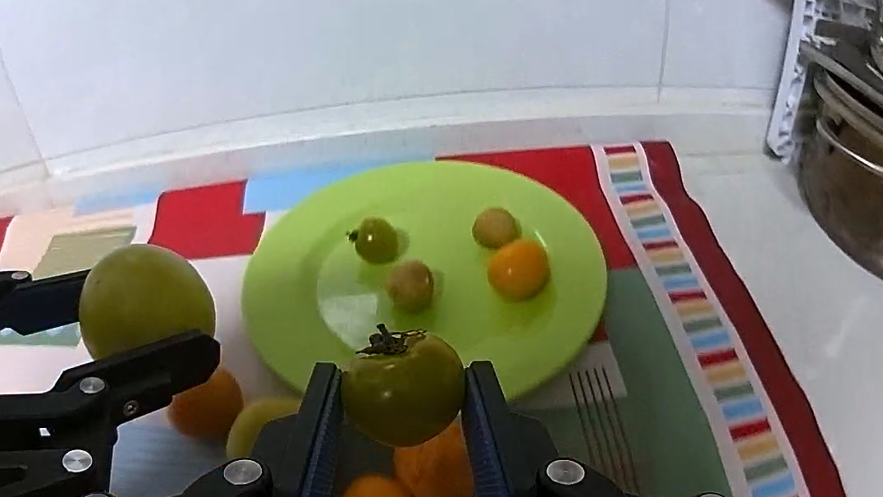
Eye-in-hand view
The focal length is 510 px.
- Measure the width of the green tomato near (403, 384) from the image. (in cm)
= 2.6
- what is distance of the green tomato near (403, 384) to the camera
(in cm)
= 10.5
